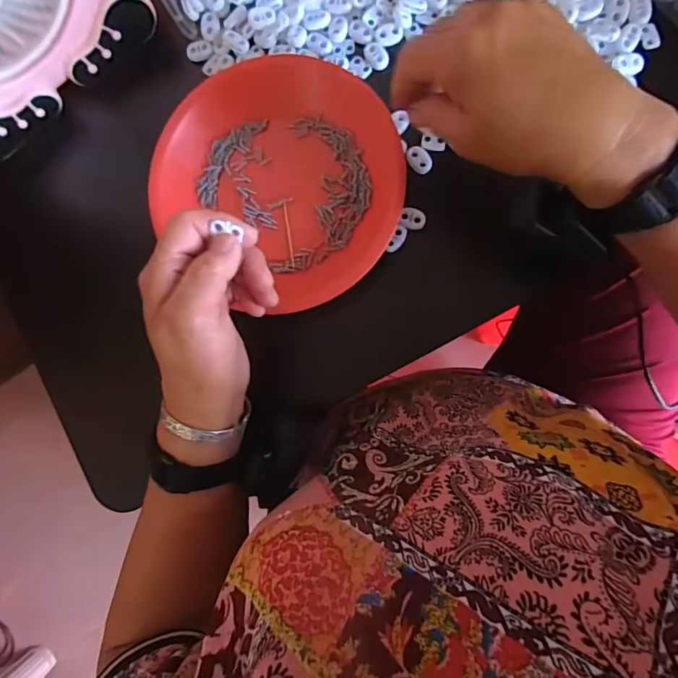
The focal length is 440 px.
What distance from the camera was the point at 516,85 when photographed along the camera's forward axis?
211mm

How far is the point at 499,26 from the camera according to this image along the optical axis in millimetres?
211

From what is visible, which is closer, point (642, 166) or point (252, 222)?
point (642, 166)

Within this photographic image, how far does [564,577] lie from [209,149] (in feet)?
1.220

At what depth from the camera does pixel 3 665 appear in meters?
1.154

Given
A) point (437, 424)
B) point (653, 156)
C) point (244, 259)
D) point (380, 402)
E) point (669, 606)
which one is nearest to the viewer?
point (669, 606)

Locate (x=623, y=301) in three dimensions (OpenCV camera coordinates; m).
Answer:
(0.266, -0.035, 0.410)

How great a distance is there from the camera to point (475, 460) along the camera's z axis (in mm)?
249

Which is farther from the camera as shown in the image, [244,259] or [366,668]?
[244,259]

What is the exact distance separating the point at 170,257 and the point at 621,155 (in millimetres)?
236

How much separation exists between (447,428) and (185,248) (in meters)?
0.216

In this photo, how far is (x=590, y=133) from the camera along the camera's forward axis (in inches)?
8.27

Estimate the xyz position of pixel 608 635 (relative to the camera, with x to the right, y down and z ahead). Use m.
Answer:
(0.100, 0.110, 0.163)

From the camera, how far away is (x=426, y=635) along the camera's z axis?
0.622 feet

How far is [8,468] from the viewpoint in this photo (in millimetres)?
1262

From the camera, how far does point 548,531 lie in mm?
205

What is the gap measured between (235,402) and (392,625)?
0.489 feet

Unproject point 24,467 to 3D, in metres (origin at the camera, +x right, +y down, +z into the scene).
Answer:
(-0.915, 0.374, 1.278)

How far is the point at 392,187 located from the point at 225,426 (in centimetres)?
20.7

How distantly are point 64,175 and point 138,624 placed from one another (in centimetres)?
39.5

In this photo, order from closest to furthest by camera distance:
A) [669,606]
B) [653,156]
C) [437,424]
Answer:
[669,606] < [653,156] < [437,424]

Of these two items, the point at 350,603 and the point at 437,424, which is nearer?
the point at 350,603

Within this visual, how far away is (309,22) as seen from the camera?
355mm
